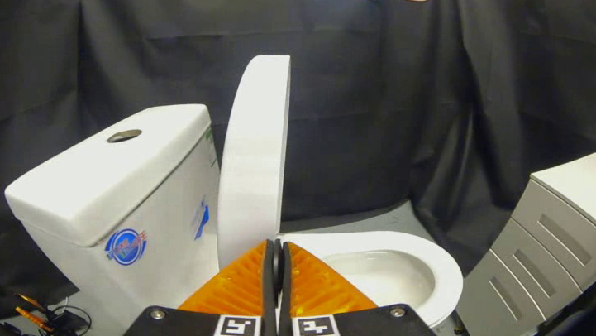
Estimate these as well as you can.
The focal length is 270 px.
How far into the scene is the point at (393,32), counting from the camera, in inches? 39.3
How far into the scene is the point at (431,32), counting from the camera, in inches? 39.1
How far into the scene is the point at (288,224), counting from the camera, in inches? 55.6
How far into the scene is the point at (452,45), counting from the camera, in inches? 38.5
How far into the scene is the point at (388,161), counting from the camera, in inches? 52.2
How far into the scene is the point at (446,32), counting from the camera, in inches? 37.9
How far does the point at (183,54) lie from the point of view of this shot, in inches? 33.8
